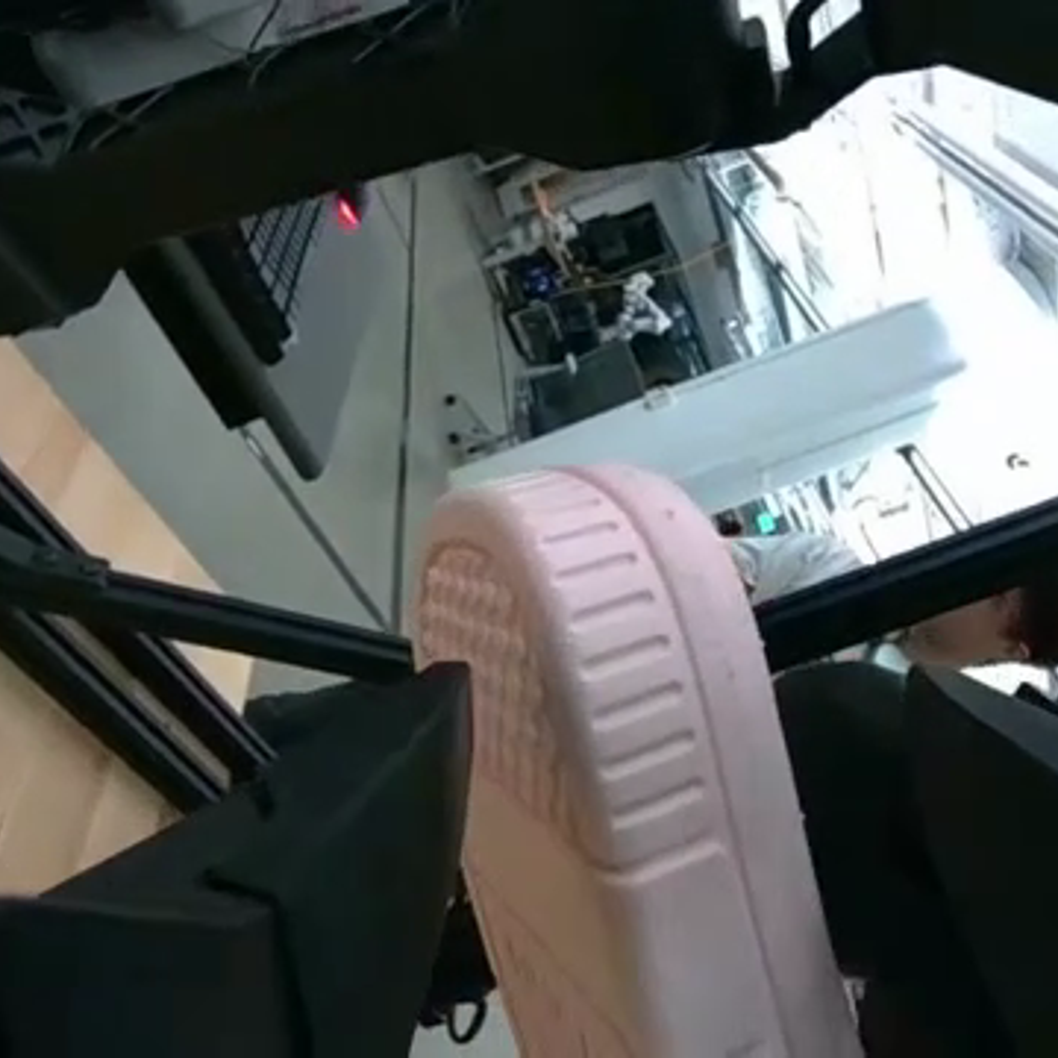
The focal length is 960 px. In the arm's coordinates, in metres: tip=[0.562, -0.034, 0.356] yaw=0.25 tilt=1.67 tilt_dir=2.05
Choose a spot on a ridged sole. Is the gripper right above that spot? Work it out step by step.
Ridged sole: pixel (627, 677)
Spot straight below the gripper: (561, 759)
Gap right in the image ~ -0.008 m, after correcting for the viewing angle (in raw pixels, the point is right of the landing spot)
Gap up in the image ~ -0.008 m, after correcting for the viewing angle (in raw pixels, the point is above the landing spot)
Image right, in the arm's axes = (cos(yaw), sin(yaw)) = (cos(0.25), sin(0.25)) = (0.969, 0.247)
Image up, in the arm's axes = (-sin(yaw), cos(yaw)) = (-0.247, 0.969)
Move = gap right * image right + gap up * image up = -0.008 * (0.969, 0.247) + (-0.008) * (-0.247, 0.969) = (-0.006, -0.010) m
Target = tip + move = (0.562, -0.034) + (-0.006, -0.010) = (0.556, -0.044) m
Length of the move = sqrt((-0.006)**2 + (-0.010)**2) = 0.012 m
Lined up (within 0.02 m)? 0.012 < 0.02, so yes
